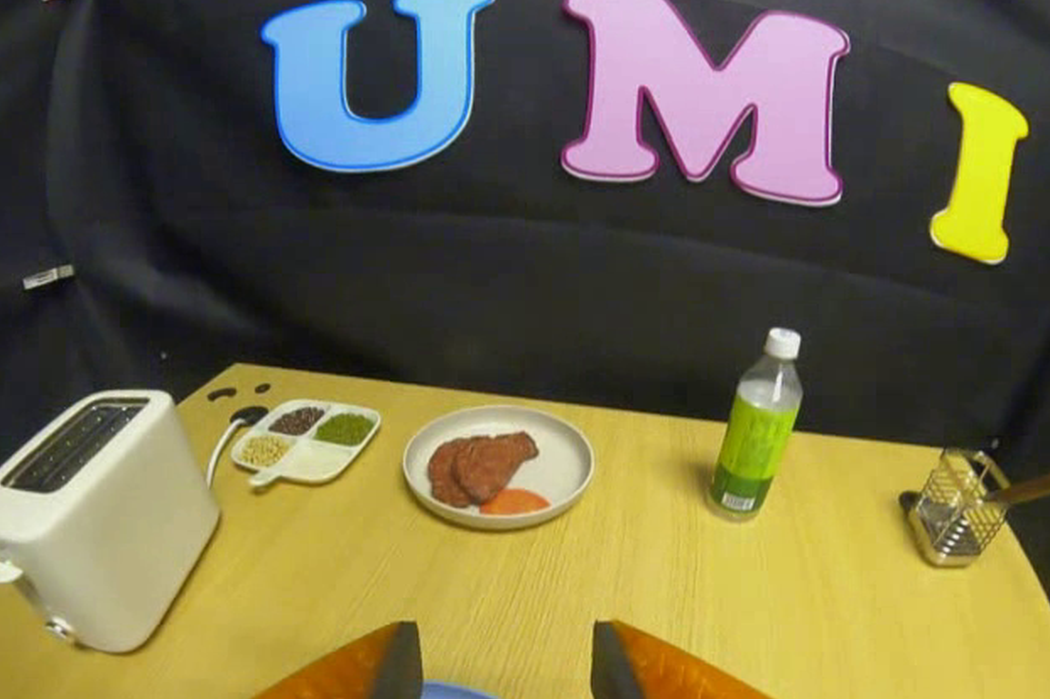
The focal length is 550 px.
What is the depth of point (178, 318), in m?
0.859
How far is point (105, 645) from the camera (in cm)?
31.8
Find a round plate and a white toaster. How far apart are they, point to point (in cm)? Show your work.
Round plate: at (554, 473), depth ≈ 58.8 cm
White toaster: at (97, 510), depth ≈ 31.3 cm
Offset in the image plane ≈ 34.6 cm
Depth offset = 58.8 - 31.3 = 27.5 cm
Total distance = √(offset in the image plane² + depth offset²) = √(34.6² + 27.5²) = 44.2 cm
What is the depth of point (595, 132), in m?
0.572
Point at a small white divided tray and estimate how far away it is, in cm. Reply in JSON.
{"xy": [314, 460], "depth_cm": 59.2}
